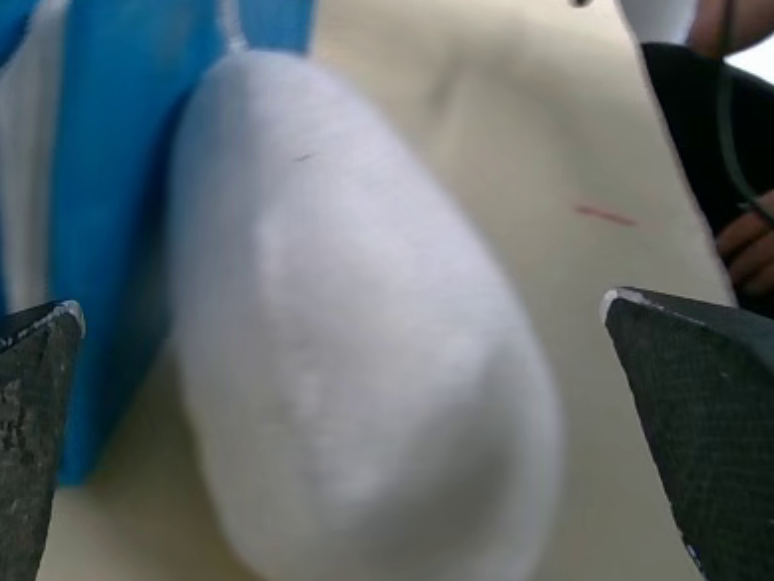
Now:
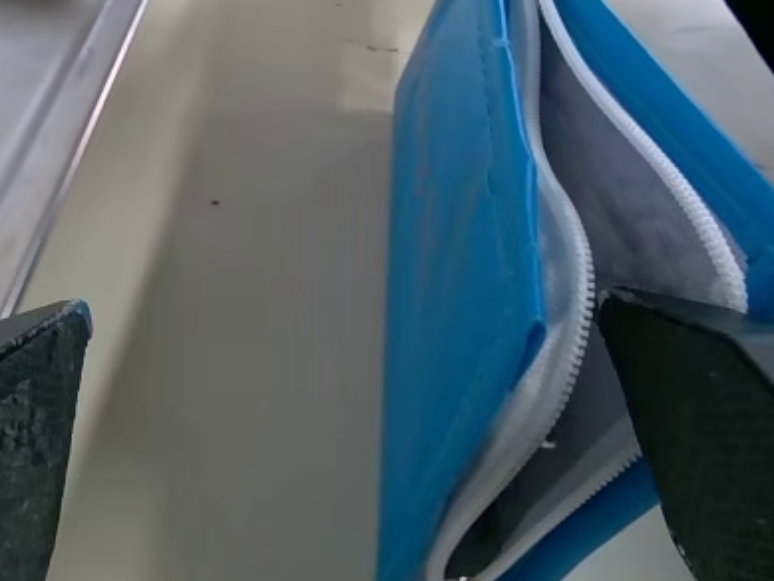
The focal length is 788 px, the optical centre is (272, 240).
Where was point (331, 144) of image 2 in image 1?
hidden
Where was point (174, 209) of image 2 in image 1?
hidden
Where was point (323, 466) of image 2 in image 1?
hidden
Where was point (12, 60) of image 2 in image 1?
out of view
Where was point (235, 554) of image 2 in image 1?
out of view
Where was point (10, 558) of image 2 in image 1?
on the gripper
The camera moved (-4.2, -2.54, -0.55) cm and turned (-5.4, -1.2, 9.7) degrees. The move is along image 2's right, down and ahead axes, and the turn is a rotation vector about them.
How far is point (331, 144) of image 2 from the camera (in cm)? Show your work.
In image 1: hidden, so can't triangulate
Depth by eye: about 23.6 cm
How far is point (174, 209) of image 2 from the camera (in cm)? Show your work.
In image 1: hidden, so can't triangulate
Depth by eye: about 20.8 cm
